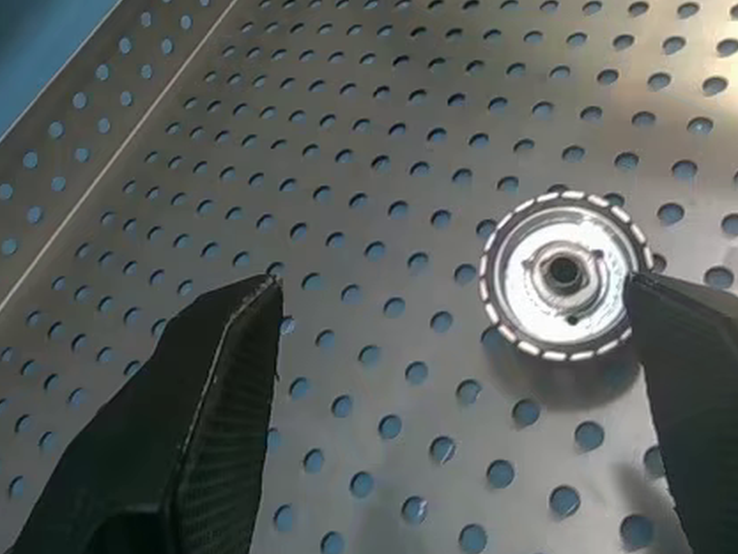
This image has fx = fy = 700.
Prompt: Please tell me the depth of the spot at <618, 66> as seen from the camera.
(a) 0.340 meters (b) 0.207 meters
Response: (b) 0.207 meters

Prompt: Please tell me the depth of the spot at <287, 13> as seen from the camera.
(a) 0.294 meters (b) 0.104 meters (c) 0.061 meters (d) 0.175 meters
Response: (a) 0.294 meters

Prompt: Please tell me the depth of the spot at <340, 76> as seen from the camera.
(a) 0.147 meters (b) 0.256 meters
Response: (b) 0.256 meters

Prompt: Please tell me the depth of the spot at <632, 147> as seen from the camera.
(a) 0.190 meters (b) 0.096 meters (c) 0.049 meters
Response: (a) 0.190 meters

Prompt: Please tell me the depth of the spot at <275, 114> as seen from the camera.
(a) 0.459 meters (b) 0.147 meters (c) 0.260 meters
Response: (c) 0.260 meters

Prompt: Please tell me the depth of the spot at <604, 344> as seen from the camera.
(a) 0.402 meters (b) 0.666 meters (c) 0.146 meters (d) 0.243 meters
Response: (c) 0.146 meters

